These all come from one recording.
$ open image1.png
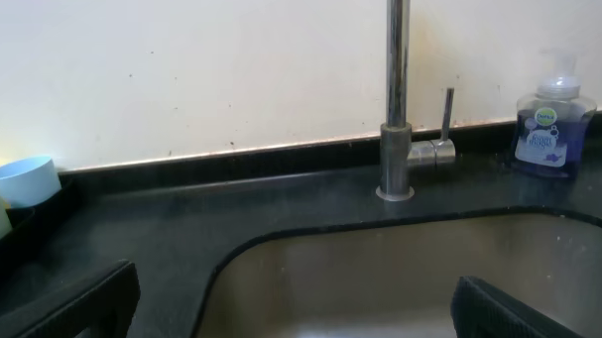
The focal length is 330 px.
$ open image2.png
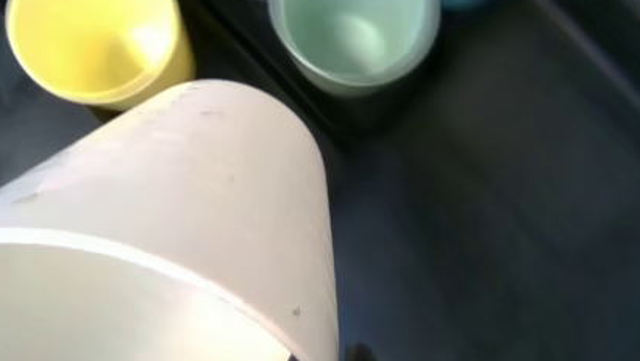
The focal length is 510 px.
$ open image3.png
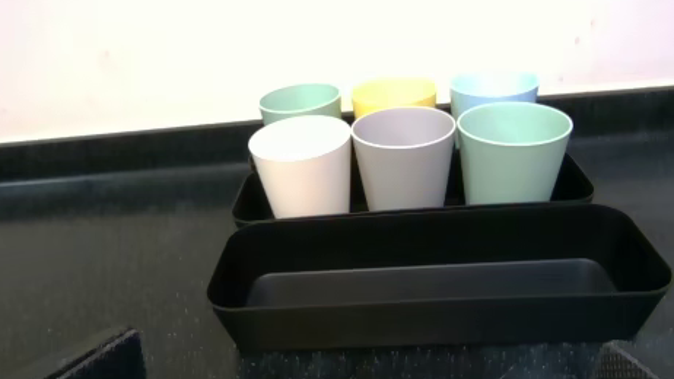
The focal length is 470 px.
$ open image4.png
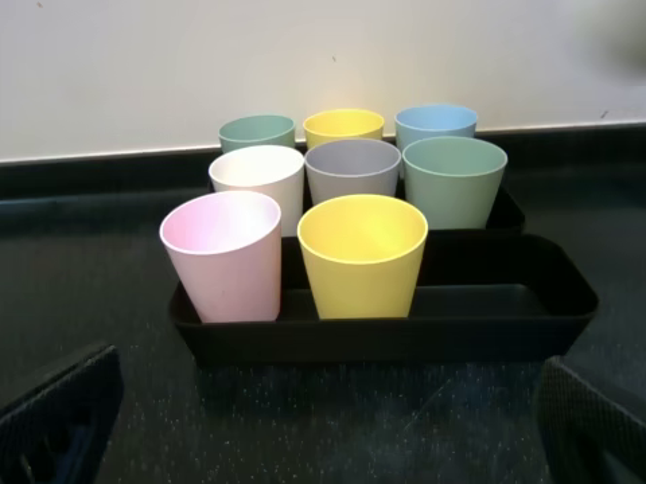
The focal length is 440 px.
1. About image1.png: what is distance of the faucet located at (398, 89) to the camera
About 35.8 centimetres
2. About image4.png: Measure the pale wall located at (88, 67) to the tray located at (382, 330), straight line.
About 39.7 centimetres
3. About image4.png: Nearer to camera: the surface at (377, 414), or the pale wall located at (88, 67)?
The surface at (377, 414)
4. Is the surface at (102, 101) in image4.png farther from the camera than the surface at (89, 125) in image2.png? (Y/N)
Y
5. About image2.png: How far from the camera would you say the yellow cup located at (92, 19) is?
About 27.2 centimetres
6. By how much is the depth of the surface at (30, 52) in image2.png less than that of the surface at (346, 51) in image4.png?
19.0 centimetres
